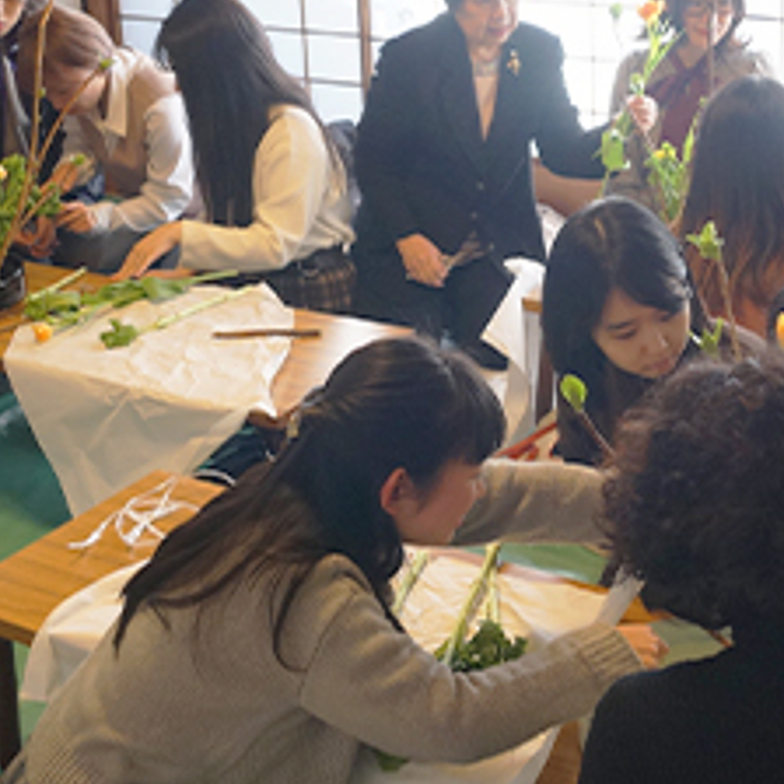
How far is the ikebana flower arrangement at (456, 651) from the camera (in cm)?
192.7
